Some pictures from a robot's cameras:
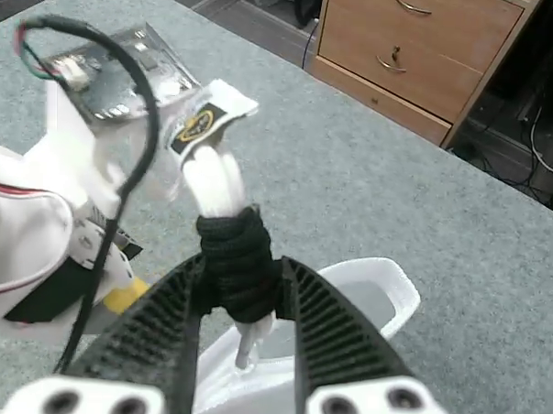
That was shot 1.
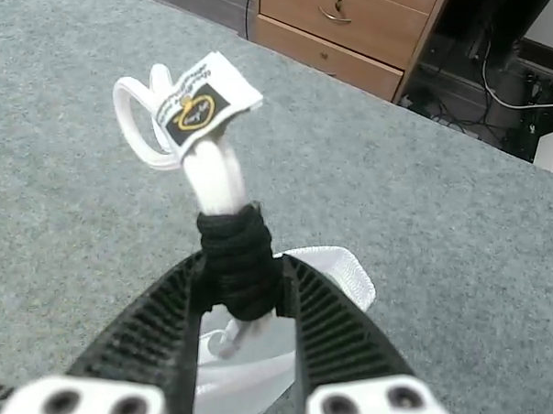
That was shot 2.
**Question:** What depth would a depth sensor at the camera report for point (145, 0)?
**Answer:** From where the picture was taken, point (145, 0) is about 54.0 centimeters away.

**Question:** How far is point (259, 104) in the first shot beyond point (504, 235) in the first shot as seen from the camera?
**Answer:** Point (259, 104) in the first shot is farther from the camera than point (504, 235) in the first shot by 8.1 centimeters.

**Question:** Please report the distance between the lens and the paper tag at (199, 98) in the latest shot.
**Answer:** The image puts the paper tag at (199, 98) in the latest shot at a depth of 11.7 centimeters.

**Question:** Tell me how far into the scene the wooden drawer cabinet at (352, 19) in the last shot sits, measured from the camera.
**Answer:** Seen from the camera, the wooden drawer cabinet at (352, 19) in the last shot lies at a depth of 109.5 centimeters.

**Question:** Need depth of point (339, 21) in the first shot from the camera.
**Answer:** The z-distance from the camera to point (339, 21) in the first shot is 117.8 centimeters.

